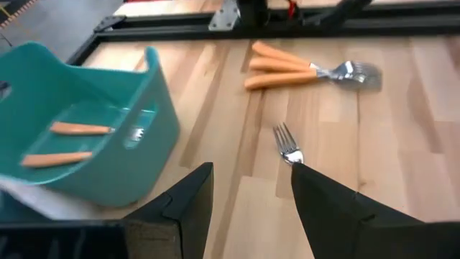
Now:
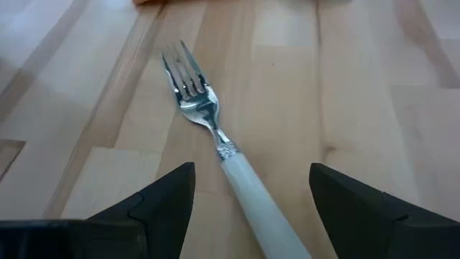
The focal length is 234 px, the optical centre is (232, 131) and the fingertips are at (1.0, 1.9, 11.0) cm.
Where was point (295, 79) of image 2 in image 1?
[344, 144]
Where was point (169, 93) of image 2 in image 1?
[276, 148]
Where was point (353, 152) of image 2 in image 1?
[376, 186]
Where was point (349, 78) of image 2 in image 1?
[376, 144]
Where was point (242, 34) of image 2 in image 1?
[312, 113]
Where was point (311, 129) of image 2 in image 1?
[353, 172]
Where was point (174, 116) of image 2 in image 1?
[280, 160]
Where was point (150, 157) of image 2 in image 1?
[271, 183]
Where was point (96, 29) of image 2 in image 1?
[227, 107]
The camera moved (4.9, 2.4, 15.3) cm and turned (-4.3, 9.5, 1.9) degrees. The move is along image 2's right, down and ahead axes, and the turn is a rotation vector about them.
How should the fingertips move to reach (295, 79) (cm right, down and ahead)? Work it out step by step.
Same point in image 1: (344, 144)
Lens distortion: small
Corrected for the turn = (344, 144) rotated by (4.3, -9.5, -1.9) degrees = (299, 123)
Shift in y = 123 - 79 = 44 px
Pixels from centre = 123 - 131 = -8 px
Depth = (focal length × move down - pixels from centre × move ahead) / shift = (234 × 2.4 - (-8) × 15.3) / 44 = (561.6 - (-122.4)) / 44 = 684 / 44 = 15.5 cm
Right of the camera = (x - centre x) × depth / focal length = (295 - 232) × 15.5 / 234 = 4.2 cm
Down from the camera = (y - centre y) × depth / focal length = (79 - 131) × 15.5 / 234 = -3.4 cm
Offset = (right, down, depth) - fingertips = (4.2, -3.4, 15.5) - (1.0, 1.9, 11.0) = (3.2, -5.3, 4.5) cm
Between the fingers? no
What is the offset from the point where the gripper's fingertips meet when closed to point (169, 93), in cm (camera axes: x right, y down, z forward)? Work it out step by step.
Same point in image 1: (276, 148)
Lens distortion: small
Corrected for the turn = (276, 148) rotated by (4.3, -9.5, -1.9) degrees = (237, 129)
Shift in x = 237 - 169 = 68 px
Pixels from centre = 237 - 232 = 5 px
Depth = (focal length × move right - pixels from centre × move ahead) / shift = (234 × 4.9 - 5 × 15.3) / 68 = (1146.6 - 76.5) / 68 = 1070.1 / 68 = 15.7 cm
Right of the camera = (x - centre x) × depth / focal length = (169 - 232) × 15.7 / 234 = -4.2 cm
Down from the camera = (y - centre y) × depth / focal length = (93 - 131) × 15.7 / 234 = -2.5 cm
Offset = (right, down, depth) - fingertips = (-4.2, -2.5, 15.7) - (1.0, 1.9, 11.0) = (-5.2, -4.4, 4.7) cm
Between the fingers? no
